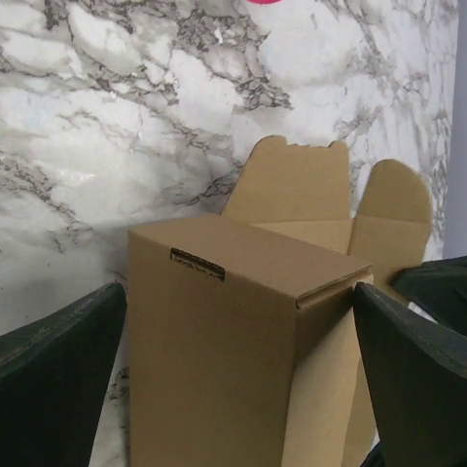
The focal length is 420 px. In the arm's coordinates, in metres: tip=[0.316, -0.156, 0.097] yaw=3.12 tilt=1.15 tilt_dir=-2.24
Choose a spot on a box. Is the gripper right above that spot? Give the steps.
Box: at (243, 336)
Where the gripper would land: (237, 291)
Offset right in the image ≈ -0.005 m
Offset up in the image ≈ -0.013 m
Image right, in the arm's axes = (cos(yaw), sin(yaw)) = (cos(3.12), sin(3.12)) = (-1.000, 0.022)
Image up, in the arm's axes = (-sin(yaw), cos(yaw)) = (-0.022, -1.000)
Move = offset right × image right + offset up × image up = -0.005 × (-1.000, 0.022) + (-0.013) × (-0.022, -1.000) = (0.005, 0.013) m
New position = tip + move = (0.316, -0.156) + (0.005, 0.013) = (0.321, -0.143) m
Length of the move = √(0.005² + 0.013²) = 0.014 m
Lined up (within 0.02 m)? 0.014 < 0.02, so yes
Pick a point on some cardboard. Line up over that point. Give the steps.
Cardboard: at (289, 198)
Where the gripper would land: (237, 291)
Offset right in the image ≈ 0.081 m
Offset up in the image ≈ 0.036 m
Image right, in the arm's axes = (cos(yaw), sin(yaw)) = (cos(3.12), sin(3.12)) = (-1.000, 0.022)
Image up, in the arm's axes = (-sin(yaw), cos(yaw)) = (-0.022, -1.000)
Move = offset right × image right + offset up × image up = 0.081 × (-1.000, 0.022) + 0.036 × (-0.022, -1.000) = (-0.082, -0.034) m
New position = tip + move = (0.316, -0.156) + (-0.082, -0.034) = (0.234, -0.190) m
Length of the move = √((-0.082)² + (-0.034)²) = 0.089 m
Lined up already (within 0.02 m)? 0.089 ≥ 0.02, so no
